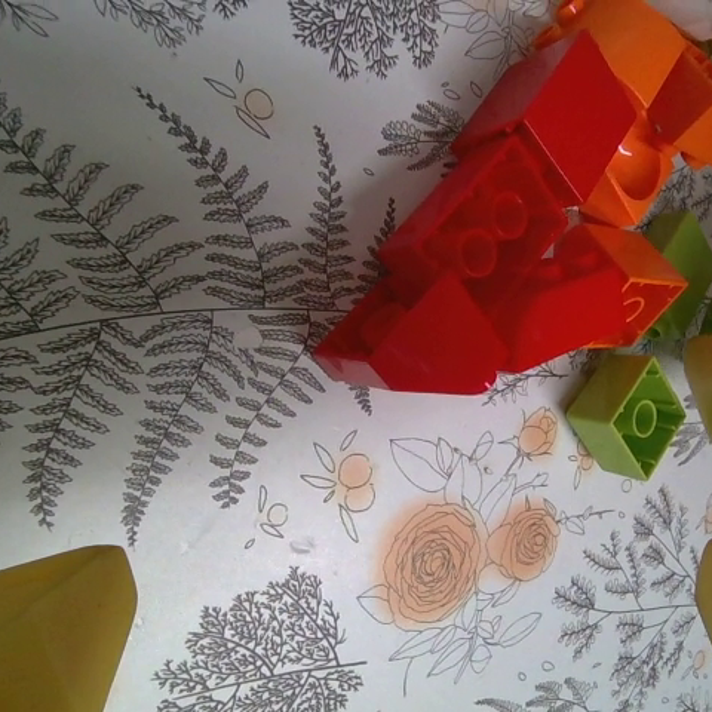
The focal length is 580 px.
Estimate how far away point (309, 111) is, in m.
0.150
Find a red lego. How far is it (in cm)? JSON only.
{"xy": [562, 100], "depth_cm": 15.7}
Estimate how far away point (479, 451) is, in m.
0.189
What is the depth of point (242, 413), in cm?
14.5
